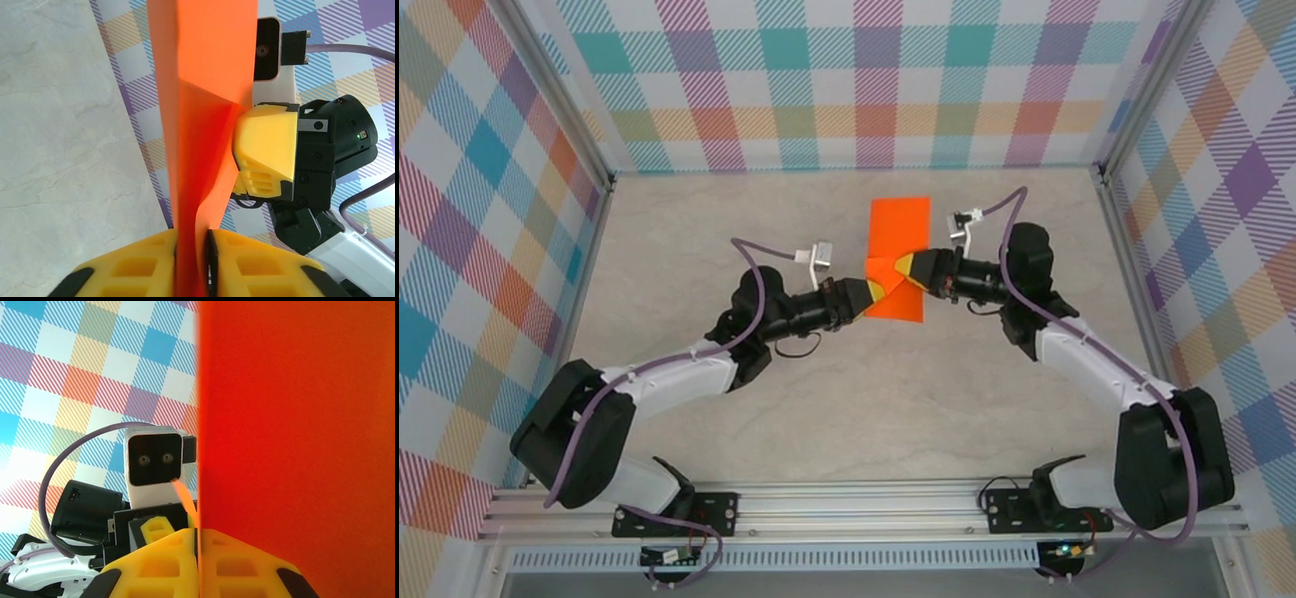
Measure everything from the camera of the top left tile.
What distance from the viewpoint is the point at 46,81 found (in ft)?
1.220

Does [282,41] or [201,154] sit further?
[282,41]

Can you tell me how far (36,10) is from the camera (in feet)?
1.302

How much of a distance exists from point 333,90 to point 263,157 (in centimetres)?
58.8

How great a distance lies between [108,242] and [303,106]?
1.184 ft

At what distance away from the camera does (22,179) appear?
28.6 cm

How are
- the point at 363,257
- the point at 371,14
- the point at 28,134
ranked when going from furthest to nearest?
the point at 371,14 > the point at 28,134 > the point at 363,257

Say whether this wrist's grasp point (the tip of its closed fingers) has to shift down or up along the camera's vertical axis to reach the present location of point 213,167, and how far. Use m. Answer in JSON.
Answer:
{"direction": "up", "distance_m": 0.029}

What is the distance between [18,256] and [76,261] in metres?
0.084

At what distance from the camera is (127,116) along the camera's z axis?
615 mm

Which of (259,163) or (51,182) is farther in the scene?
(51,182)

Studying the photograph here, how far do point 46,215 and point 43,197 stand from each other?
0.024 metres

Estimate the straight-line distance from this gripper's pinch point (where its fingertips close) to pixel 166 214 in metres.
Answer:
0.663

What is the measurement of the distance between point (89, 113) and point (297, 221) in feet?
1.301

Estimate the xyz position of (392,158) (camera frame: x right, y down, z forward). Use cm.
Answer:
(48.5, 2.3, 58.6)

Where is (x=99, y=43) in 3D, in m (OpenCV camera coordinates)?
(-0.227, -0.254, 0.579)

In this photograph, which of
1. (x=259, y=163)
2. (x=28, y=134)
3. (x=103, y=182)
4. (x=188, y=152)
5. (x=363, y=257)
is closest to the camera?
(x=188, y=152)

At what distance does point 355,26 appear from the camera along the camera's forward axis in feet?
1.807

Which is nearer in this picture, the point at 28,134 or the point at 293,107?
the point at 293,107

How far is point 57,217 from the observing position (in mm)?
319

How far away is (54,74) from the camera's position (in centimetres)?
39.3

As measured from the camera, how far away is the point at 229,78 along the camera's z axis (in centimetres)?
9.4

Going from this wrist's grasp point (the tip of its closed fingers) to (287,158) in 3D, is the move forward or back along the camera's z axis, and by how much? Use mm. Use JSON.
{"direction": "forward", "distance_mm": 21}

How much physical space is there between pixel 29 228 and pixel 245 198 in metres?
0.262

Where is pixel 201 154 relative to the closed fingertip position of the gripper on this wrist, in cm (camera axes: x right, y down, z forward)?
(0.2, -3.3, -1.6)

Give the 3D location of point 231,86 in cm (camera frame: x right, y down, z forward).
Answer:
(1.5, -2.5, 9.6)

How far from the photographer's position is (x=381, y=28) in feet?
1.773
